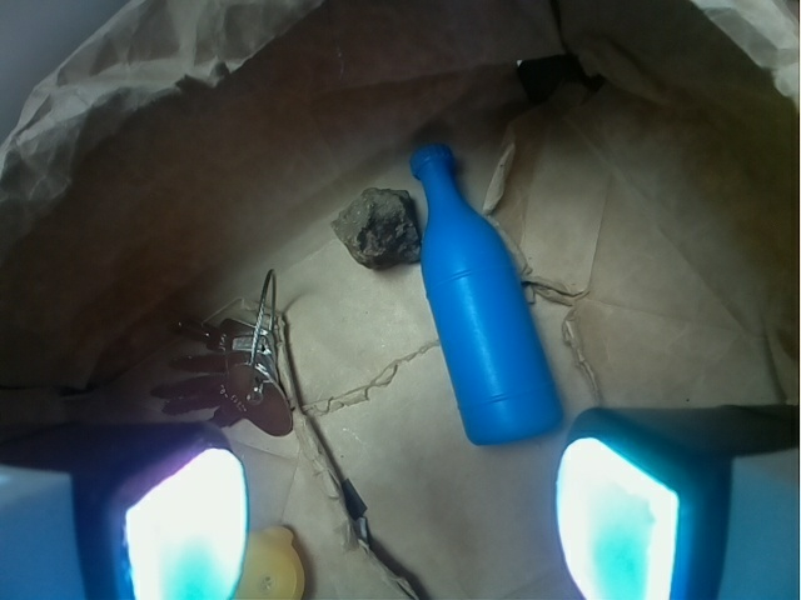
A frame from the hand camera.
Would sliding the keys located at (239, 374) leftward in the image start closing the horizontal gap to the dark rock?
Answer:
No.
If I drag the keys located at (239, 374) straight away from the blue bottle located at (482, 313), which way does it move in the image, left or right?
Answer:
Left.
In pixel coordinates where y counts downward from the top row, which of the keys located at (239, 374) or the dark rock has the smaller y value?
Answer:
The dark rock.
